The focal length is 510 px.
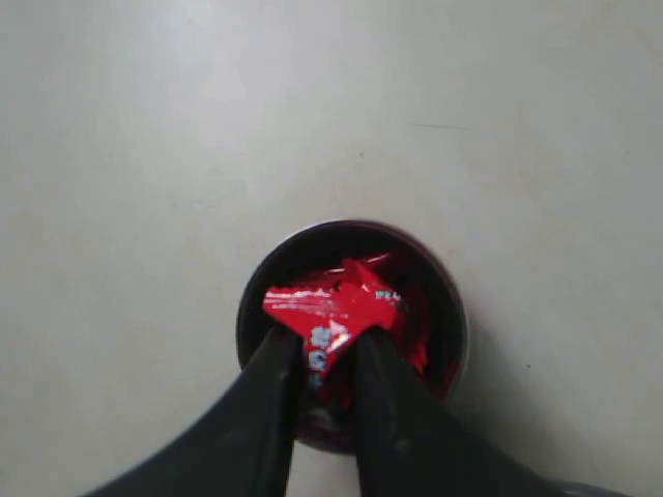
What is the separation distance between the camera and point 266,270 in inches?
5.99

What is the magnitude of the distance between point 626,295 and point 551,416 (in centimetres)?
5.7

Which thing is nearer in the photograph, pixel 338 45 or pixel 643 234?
pixel 643 234

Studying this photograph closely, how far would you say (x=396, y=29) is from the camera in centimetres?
23.6

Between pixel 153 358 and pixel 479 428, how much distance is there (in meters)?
0.145

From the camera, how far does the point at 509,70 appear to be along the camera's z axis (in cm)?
22.5

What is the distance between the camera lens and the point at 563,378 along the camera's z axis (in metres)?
0.206

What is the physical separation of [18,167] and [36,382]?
4.20 inches

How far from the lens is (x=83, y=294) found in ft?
0.803

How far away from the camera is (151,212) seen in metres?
0.245

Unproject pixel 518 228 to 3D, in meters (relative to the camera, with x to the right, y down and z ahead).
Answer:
(0.079, 0.001, 0.216)

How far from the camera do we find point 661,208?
0.208 metres

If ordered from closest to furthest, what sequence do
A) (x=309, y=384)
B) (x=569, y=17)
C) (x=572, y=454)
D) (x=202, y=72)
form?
(x=309, y=384)
(x=572, y=454)
(x=569, y=17)
(x=202, y=72)

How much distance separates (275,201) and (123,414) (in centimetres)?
11.8

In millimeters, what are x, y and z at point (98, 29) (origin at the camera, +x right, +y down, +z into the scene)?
(-118, -101, 263)

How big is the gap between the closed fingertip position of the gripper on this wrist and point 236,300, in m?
0.119

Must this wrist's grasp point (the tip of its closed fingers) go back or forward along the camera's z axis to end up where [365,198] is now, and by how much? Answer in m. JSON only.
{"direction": "forward", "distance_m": 0.108}

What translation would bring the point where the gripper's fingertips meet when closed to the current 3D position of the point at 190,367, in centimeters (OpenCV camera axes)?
(-6.3, 3.2, 11.1)

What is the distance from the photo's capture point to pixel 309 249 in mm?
156

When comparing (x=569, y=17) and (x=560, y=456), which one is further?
(x=569, y=17)

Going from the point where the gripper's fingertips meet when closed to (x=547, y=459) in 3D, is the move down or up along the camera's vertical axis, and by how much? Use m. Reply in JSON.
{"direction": "down", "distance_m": 0.060}

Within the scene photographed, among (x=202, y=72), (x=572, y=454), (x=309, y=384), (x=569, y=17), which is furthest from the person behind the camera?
(x=202, y=72)

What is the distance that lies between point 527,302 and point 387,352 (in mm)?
131

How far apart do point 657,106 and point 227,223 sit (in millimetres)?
191

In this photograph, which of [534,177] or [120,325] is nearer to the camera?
[534,177]

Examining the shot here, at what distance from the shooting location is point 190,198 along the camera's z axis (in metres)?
0.243

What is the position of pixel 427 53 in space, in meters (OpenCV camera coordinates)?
(0.044, -0.078, 0.232)
